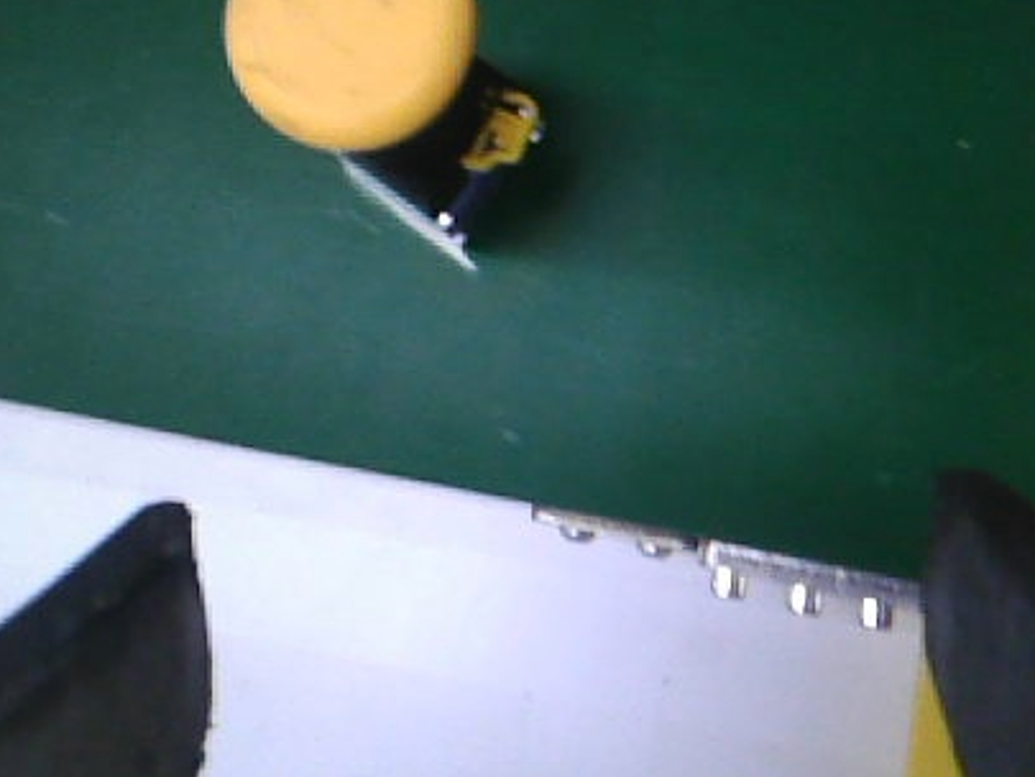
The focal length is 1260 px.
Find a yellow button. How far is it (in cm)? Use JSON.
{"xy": [351, 1], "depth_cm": 17.1}
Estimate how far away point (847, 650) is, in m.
0.304
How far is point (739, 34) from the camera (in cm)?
26.2
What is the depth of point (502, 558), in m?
0.315
